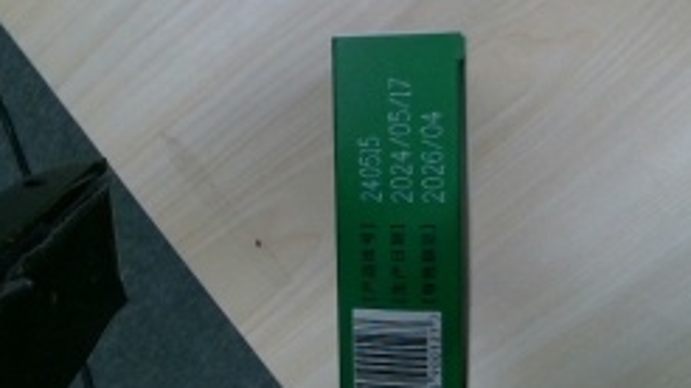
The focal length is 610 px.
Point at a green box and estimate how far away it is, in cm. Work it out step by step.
Location: (394, 71)
Endpoints: (339, 247), (466, 245)
Size in the image = sqrt((466 - 339)**2 + (247 - 245)**2) = 127 px
Actual size ~ 2.7 cm
Depth = focal length * actual size / size in the image = 610 * 2.7 / 127 = 13.0 cm
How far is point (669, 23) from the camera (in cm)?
25.1
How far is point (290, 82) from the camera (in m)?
0.275
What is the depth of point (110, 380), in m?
0.992
